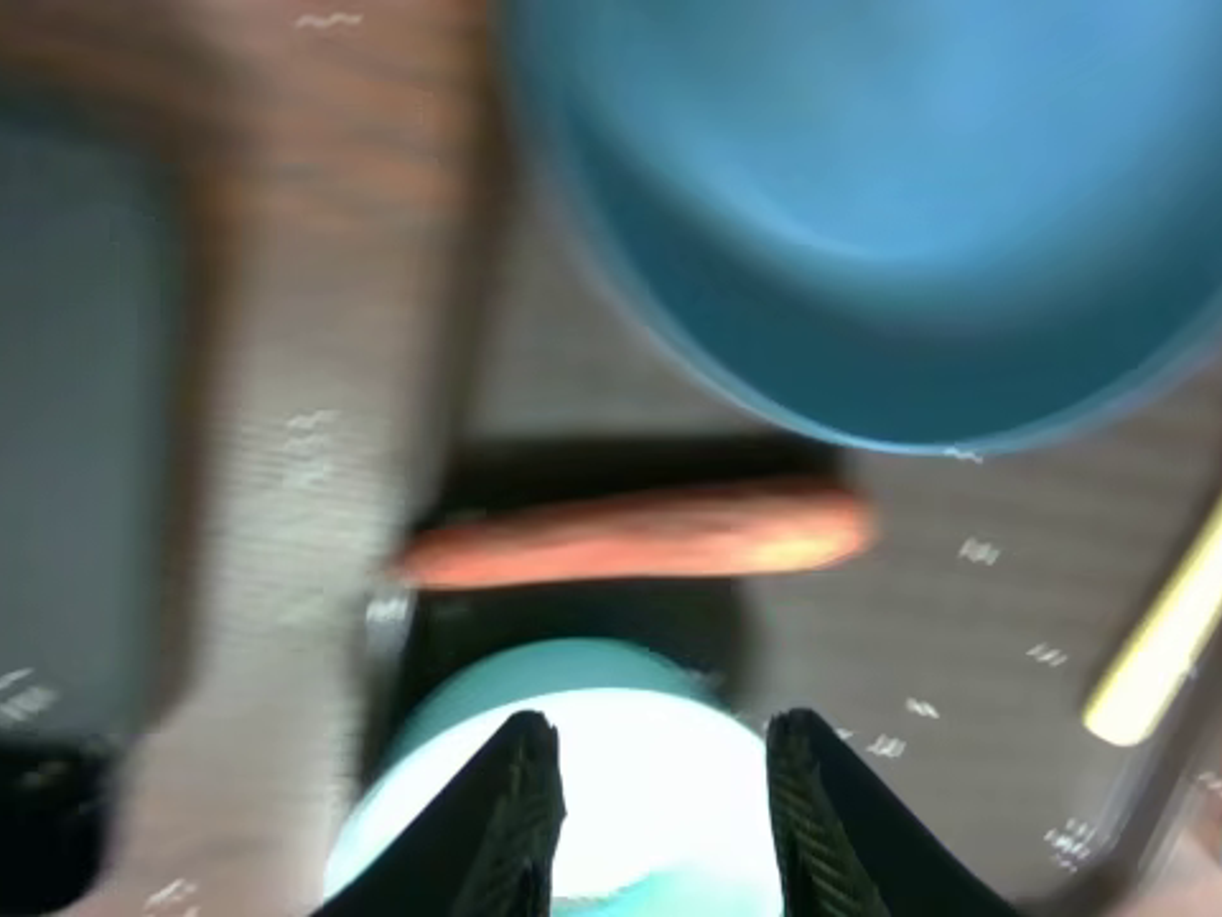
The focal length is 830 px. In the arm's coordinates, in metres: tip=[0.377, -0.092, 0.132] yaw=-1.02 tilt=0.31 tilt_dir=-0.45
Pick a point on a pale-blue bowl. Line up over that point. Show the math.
Pale-blue bowl: at (935, 207)
Where the gripper would land: (522, 442)
Gap right in the picture ≈ 0.115 m
Gap up in the picture ≈ 0.061 m
Picture right, in the arm's axes = (cos(yaw), sin(yaw)) = (cos(-1.02), sin(-1.02)) = (0.523, -0.852)
Picture up, in the arm's axes = (-sin(yaw), cos(yaw)) = (0.852, 0.523)
Move = gap right × picture right + gap up × picture up = 0.115 × (0.523, -0.852) + 0.061 × (0.852, 0.523) = (0.112, -0.066) m
Target = tip + move = (0.377, -0.092) + (0.112, -0.066) = (0.489, -0.158) m
Length of the move = √(0.112² + (-0.066)²) = 0.130 m
Lined up to begin with (within 0.02 m)? 0.130 ≥ 0.02, so no
